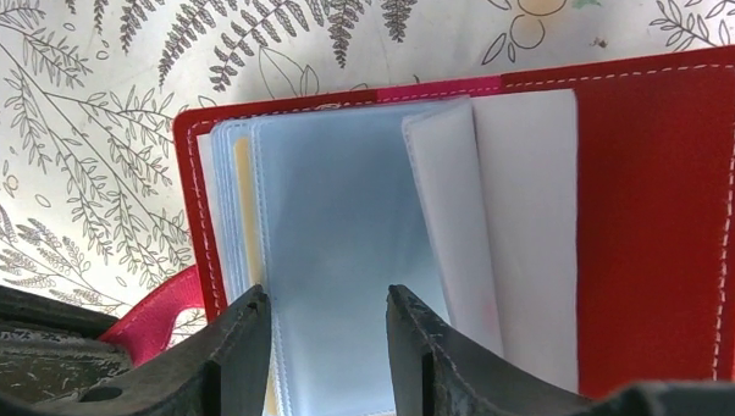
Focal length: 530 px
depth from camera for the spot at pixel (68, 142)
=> Approximately 19.9 centimeters.
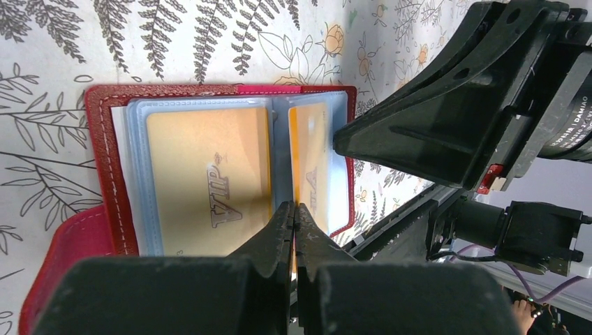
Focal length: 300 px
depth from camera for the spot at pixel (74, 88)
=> Approximately 9.5 centimeters.
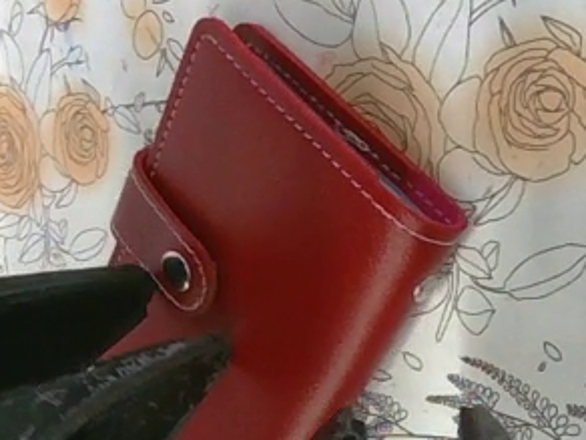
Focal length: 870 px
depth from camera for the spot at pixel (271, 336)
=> Approximately 19.0 centimeters.
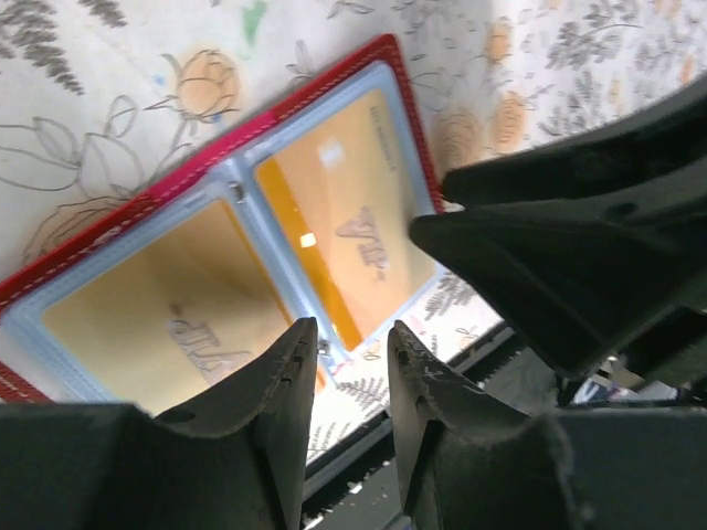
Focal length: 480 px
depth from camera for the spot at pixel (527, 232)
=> Approximately 15.1 centimeters.
